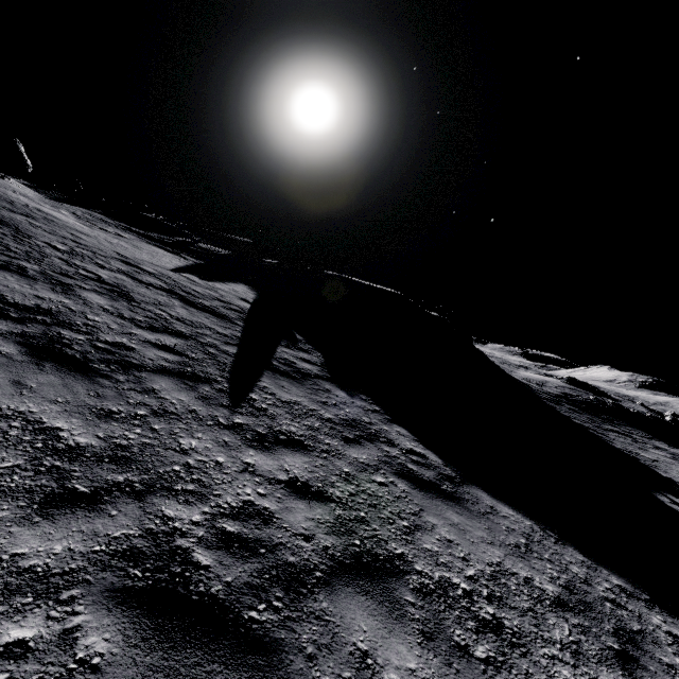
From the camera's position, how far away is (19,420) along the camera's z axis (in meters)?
3.43

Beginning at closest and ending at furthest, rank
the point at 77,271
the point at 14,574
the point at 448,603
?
the point at 14,574 → the point at 448,603 → the point at 77,271

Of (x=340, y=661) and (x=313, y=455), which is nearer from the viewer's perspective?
(x=340, y=661)

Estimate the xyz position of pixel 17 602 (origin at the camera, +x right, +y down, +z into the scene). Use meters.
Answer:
(-1.97, 1.60, 2.07)

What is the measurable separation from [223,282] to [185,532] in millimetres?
15795

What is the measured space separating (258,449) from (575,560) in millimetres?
5235

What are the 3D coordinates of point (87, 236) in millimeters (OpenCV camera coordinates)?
(-10959, -4499, 14766)

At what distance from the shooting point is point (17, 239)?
9719 mm

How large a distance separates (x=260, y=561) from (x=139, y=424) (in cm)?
225

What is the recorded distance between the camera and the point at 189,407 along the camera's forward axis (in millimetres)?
4949

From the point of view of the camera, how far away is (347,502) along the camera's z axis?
14.3ft

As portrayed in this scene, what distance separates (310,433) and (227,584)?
308 cm

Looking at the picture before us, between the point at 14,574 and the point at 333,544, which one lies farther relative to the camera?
the point at 333,544

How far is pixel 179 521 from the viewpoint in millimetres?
3076

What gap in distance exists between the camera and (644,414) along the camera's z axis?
37062 mm

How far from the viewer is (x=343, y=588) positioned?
10.2 ft

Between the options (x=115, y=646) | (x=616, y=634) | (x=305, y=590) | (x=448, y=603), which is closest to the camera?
(x=115, y=646)

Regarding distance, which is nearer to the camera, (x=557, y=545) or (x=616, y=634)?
(x=616, y=634)

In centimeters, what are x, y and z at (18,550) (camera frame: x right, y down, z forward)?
(-221, 145, 234)

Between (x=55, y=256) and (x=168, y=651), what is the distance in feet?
36.5

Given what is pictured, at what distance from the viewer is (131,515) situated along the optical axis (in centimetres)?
294

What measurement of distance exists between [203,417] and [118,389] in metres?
1.18

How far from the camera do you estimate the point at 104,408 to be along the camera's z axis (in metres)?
4.14
